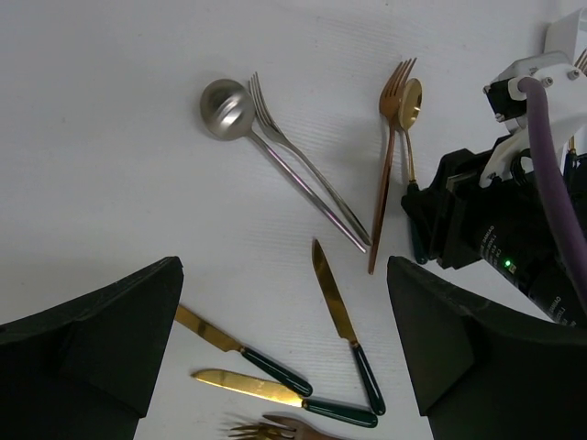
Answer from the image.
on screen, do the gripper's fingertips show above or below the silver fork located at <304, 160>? below
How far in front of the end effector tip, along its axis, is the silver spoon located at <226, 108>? about 18.3 cm
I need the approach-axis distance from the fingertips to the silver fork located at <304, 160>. about 17.9 cm
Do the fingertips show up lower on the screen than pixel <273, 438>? no
